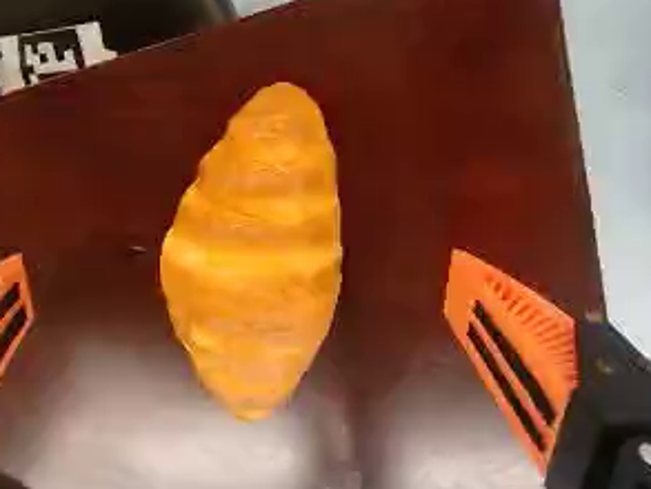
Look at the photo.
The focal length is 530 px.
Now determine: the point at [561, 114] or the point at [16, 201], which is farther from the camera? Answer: The point at [16, 201].
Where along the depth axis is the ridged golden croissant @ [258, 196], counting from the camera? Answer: 17.1 cm.
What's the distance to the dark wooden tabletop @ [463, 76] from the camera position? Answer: 17.3 cm.
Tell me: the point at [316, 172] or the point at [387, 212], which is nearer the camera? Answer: The point at [316, 172].
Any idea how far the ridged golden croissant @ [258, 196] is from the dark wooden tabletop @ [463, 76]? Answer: 7.6 cm.
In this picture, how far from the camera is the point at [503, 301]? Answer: 16.4 cm.
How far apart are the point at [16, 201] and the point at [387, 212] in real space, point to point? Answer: 17.6 cm.
